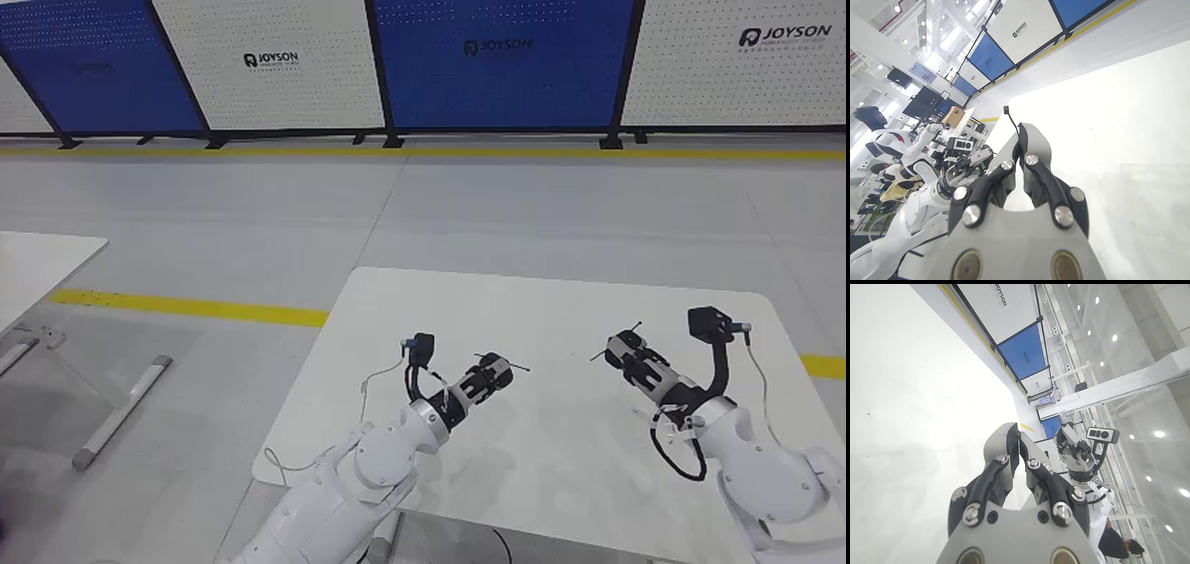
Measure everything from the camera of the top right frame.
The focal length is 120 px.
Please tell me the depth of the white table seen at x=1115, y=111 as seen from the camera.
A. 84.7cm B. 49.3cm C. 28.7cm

C

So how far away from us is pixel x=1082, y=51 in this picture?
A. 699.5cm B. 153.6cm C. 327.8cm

B

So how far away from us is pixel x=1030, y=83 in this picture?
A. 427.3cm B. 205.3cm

B

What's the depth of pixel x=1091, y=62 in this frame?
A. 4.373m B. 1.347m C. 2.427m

B

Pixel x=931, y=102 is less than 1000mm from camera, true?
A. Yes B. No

B

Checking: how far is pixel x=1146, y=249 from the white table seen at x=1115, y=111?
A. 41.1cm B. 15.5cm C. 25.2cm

C

